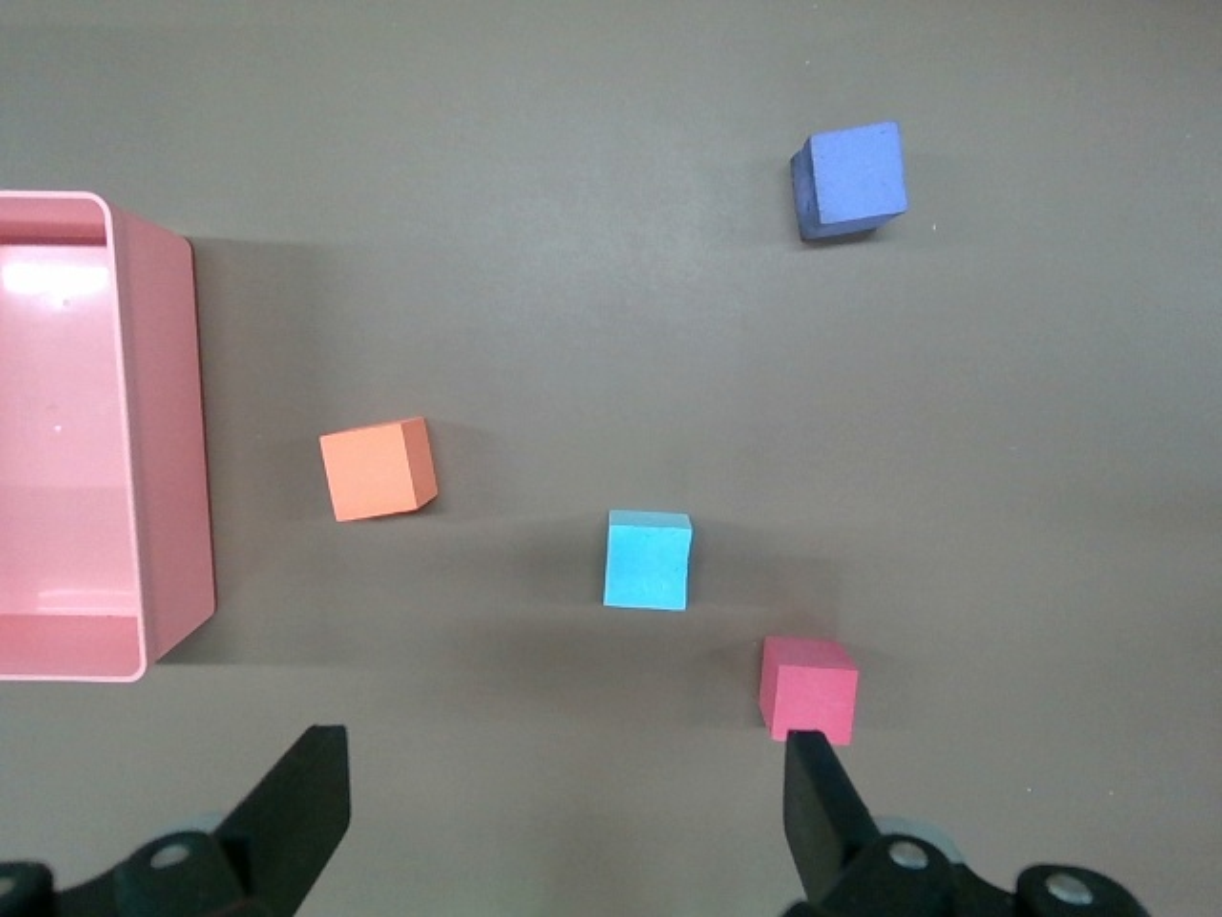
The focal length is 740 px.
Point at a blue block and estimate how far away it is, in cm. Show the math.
Position in the image: (846, 170)
Edge pixels: (794, 190), (903, 171)
Apparent size = √((903 - 794)² + (190 - 171)²) = 111 px
Real size ≈ 7.4 cm
Distance = focal length × real size / apparent size = 740 × 7.4 / 111 = 49.3 cm
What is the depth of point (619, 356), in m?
0.566
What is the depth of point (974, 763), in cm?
60.5
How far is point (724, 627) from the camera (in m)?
0.594
